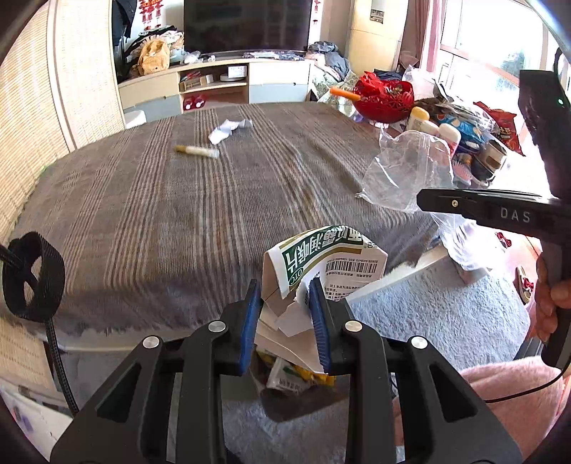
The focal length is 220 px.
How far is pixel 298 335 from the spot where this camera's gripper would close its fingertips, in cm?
3.5

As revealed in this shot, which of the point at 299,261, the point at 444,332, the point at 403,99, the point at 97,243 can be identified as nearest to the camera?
the point at 299,261

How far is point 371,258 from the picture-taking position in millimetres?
141

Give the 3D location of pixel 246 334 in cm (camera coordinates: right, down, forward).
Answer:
(-1.5, 3.9, 7.6)

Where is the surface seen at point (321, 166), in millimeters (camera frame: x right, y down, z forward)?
(59, -108, 355)

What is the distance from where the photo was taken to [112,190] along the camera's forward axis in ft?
0.954

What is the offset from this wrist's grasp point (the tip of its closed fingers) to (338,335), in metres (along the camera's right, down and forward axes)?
(0.019, 0.004, -0.057)

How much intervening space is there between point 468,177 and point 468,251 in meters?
0.191

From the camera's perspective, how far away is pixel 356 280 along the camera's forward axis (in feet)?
0.485

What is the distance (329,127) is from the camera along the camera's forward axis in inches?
18.89

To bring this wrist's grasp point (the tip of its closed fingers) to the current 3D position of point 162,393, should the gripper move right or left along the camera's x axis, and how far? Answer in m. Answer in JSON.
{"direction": "left", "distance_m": 0.040}

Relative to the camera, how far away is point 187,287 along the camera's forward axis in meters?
0.226

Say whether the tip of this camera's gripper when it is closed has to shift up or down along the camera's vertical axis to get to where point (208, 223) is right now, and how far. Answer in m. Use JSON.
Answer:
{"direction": "up", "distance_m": 0.043}

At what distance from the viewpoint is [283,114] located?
1.704 feet

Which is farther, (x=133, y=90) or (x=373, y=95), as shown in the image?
(x=133, y=90)

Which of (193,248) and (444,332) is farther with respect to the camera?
(444,332)

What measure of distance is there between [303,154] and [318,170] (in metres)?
0.053

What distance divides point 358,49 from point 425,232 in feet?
6.299

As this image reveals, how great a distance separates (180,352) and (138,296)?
198mm

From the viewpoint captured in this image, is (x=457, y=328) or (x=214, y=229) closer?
(x=214, y=229)

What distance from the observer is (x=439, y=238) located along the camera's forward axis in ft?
1.714

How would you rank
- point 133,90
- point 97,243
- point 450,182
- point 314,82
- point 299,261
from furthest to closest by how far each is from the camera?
point 314,82, point 133,90, point 97,243, point 450,182, point 299,261

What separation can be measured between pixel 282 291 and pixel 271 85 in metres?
1.661

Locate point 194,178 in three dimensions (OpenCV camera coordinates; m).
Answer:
(-0.142, -0.081, 0.315)

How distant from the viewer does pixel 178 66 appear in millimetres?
1064

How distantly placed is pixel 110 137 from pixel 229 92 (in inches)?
53.51

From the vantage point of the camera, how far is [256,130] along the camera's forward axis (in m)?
0.440
